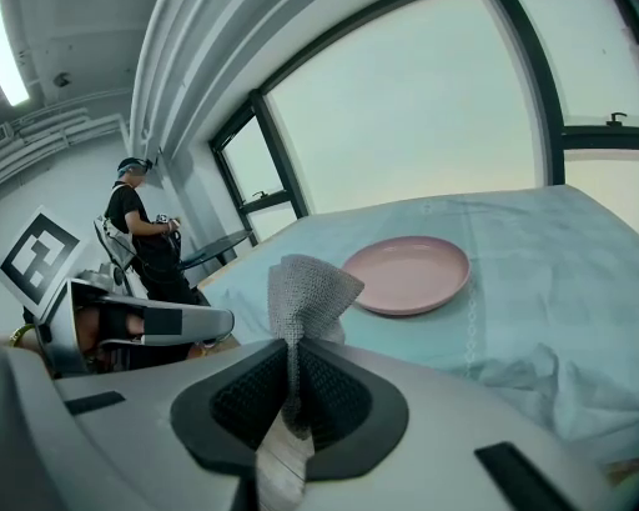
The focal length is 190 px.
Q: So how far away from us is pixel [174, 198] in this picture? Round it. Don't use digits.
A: two hundred one centimetres
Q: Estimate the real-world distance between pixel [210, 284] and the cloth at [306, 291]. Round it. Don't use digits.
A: sixty-eight centimetres
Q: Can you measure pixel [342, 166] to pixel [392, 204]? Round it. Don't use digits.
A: fifty-four centimetres
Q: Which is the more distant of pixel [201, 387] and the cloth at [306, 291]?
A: the cloth at [306, 291]
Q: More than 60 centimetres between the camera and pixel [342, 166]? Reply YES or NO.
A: YES
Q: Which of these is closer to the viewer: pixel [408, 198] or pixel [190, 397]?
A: pixel [190, 397]
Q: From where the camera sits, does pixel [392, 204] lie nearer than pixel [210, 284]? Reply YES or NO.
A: NO
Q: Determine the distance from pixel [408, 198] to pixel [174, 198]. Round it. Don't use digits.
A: two hundred sixty-seven centimetres
